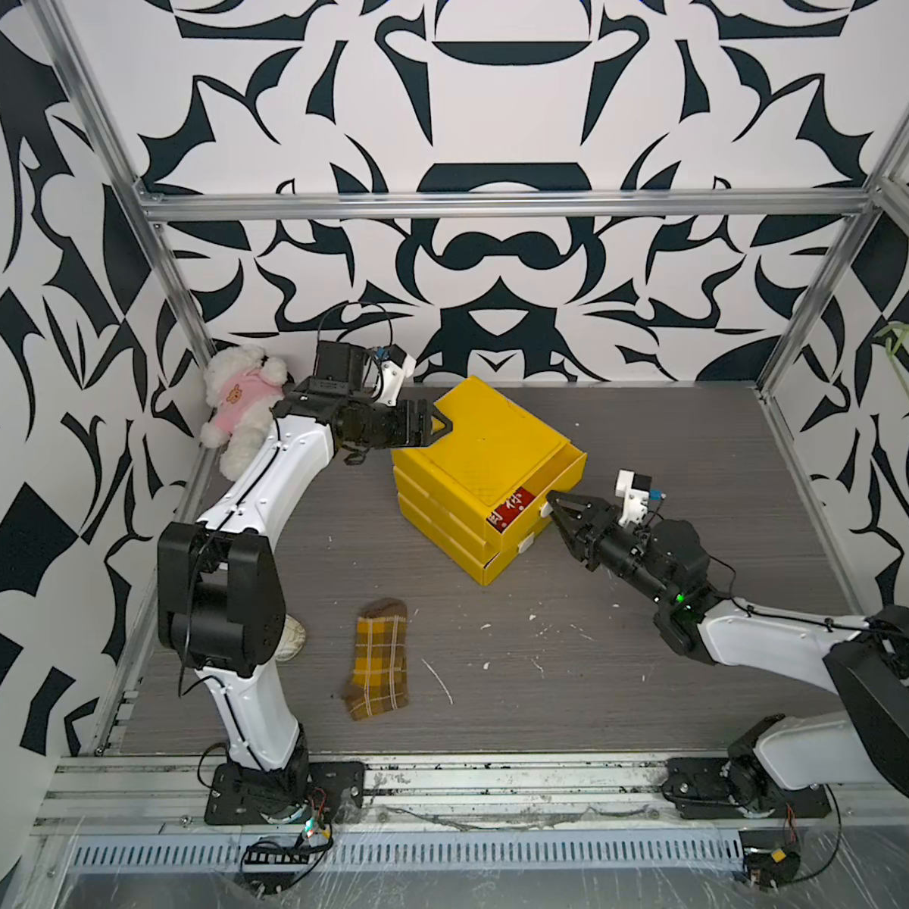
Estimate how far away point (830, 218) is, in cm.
98.9
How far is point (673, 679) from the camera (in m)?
0.853
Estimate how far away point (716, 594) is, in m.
0.689
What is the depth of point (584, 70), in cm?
81.0
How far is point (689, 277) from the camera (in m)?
1.079
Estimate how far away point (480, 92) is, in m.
0.828
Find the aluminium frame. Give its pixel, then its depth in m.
(879, 202), 0.905 m
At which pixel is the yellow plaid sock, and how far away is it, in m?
(379, 684), 0.832 m
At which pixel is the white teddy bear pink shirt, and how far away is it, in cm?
(242, 384), 109.3 cm
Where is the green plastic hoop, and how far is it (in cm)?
(908, 330), 84.7 cm
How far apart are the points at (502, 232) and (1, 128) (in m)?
0.694
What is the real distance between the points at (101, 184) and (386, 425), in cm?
59.2
